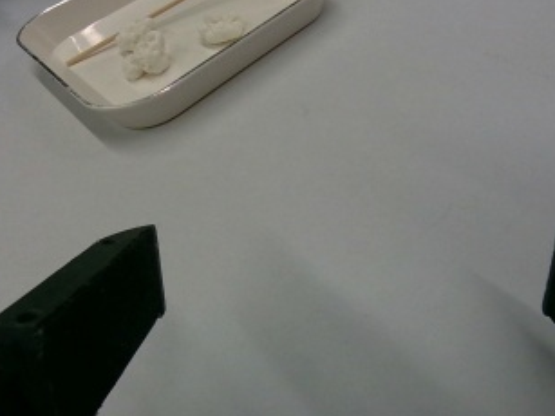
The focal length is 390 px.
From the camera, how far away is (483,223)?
0.394ft

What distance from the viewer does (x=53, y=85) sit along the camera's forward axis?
24.0 cm

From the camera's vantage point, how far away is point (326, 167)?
151 millimetres

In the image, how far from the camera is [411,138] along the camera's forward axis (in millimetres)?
149

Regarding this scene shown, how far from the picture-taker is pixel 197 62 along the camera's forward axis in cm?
21.4

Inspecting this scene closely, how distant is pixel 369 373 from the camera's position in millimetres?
102

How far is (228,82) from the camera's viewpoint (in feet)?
0.662

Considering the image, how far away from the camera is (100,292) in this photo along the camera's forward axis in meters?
0.070

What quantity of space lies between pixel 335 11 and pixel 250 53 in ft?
0.206

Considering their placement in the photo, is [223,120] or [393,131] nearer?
[393,131]

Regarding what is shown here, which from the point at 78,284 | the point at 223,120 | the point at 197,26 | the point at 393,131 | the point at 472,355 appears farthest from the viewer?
the point at 197,26

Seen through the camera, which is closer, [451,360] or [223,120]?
[451,360]

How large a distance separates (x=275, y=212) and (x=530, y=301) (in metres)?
0.085

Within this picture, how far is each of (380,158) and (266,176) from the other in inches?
1.75

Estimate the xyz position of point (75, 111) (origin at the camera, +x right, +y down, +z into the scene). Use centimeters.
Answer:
(-10.6, -5.1, 21.7)

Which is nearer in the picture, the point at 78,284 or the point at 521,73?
the point at 78,284

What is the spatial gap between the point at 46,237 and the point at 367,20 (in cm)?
18.5

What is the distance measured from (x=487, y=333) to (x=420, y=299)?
2.0 cm

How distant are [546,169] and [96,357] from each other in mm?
141

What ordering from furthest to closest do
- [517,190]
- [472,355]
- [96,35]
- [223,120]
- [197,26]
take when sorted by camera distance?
[96,35] → [197,26] → [223,120] → [517,190] → [472,355]

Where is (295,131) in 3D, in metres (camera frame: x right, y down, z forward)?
(0.008, -0.033, 0.168)

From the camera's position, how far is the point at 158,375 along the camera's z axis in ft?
0.384

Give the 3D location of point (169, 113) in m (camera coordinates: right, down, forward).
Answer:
(-0.049, -0.044, 0.187)
